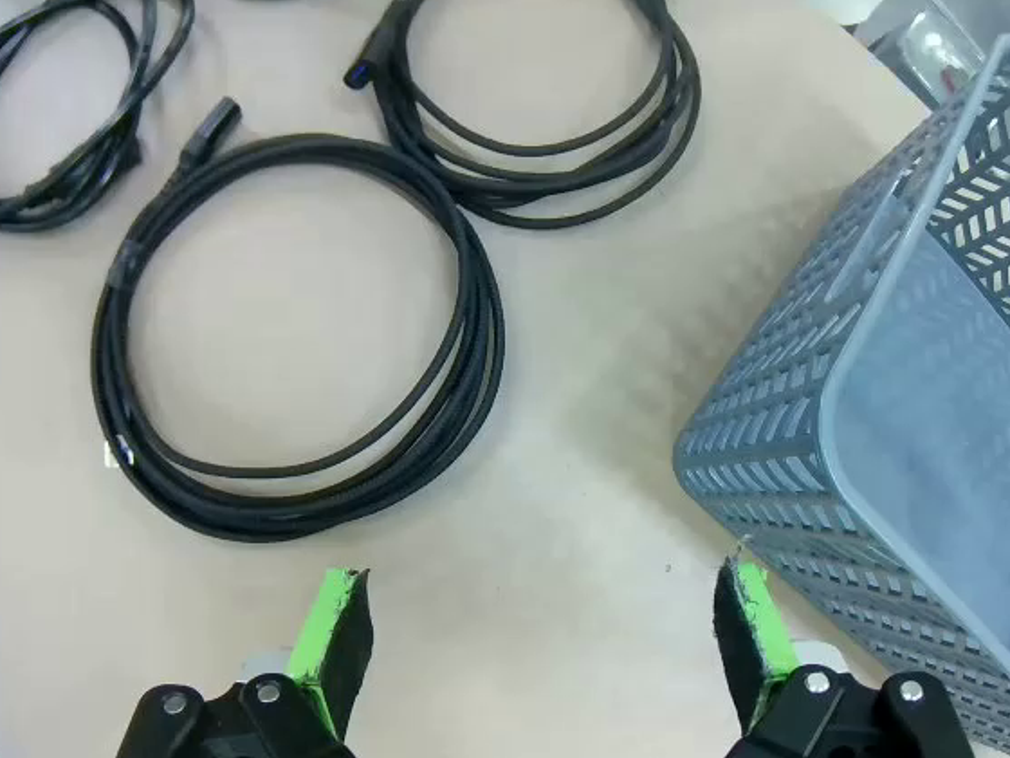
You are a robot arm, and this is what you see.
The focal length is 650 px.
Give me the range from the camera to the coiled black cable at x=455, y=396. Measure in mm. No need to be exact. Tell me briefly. Close to 238mm.
